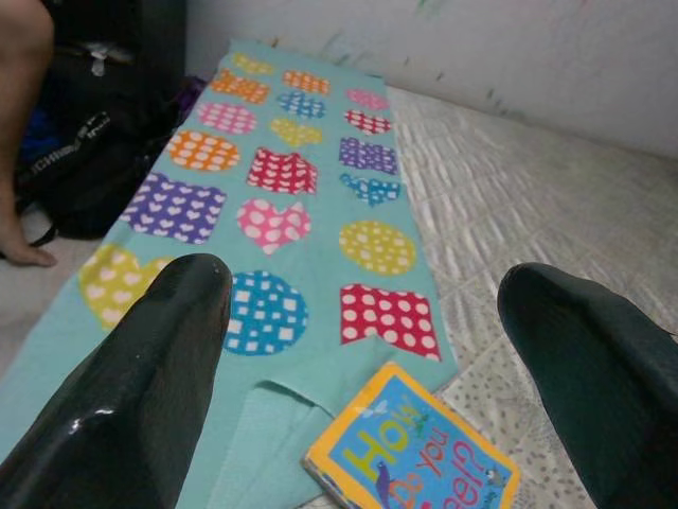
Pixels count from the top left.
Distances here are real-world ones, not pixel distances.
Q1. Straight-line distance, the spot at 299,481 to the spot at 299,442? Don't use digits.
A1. three centimetres

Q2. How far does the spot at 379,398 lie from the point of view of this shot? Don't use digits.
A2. forty-six centimetres

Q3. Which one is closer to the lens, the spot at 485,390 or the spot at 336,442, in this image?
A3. the spot at 336,442

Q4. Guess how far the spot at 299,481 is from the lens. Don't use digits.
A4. thirty-eight centimetres

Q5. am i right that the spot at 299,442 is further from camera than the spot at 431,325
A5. no

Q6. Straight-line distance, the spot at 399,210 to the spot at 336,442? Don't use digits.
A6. forty-seven centimetres

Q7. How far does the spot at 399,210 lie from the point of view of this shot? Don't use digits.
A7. seventy-eight centimetres

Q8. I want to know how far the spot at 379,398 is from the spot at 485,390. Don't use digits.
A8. fifteen centimetres

